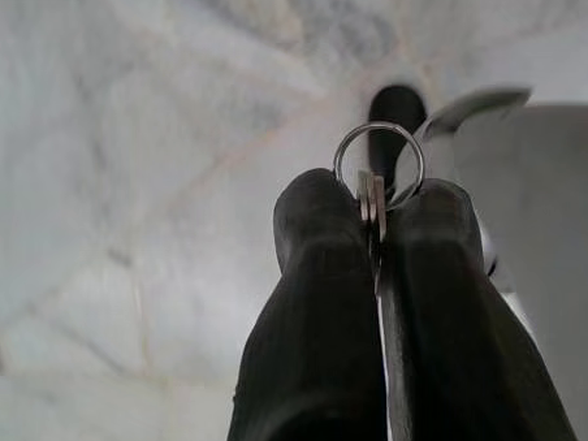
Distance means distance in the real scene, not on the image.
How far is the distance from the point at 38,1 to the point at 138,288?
1.190 ft

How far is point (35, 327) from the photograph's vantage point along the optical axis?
0.711 metres

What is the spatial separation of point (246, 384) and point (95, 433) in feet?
2.512

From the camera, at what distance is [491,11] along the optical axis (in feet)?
1.779

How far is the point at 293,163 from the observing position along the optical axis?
24.08 inches

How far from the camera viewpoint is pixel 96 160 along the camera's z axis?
648 mm

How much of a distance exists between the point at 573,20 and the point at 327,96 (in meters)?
0.281

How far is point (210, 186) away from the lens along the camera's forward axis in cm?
63.3

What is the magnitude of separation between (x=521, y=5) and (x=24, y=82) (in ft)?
1.917

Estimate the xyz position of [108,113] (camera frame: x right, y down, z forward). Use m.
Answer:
(-0.221, -0.128, 0.633)

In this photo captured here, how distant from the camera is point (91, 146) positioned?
2.116 ft

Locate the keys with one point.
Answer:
[377,160]

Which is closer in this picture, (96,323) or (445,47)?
(445,47)

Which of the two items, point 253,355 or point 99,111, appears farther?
point 99,111

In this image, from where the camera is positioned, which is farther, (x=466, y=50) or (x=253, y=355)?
(x=466, y=50)

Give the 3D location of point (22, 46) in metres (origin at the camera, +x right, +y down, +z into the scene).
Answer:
(-0.323, -0.209, 0.633)

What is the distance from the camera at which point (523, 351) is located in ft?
0.199

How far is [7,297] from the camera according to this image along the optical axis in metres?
0.708
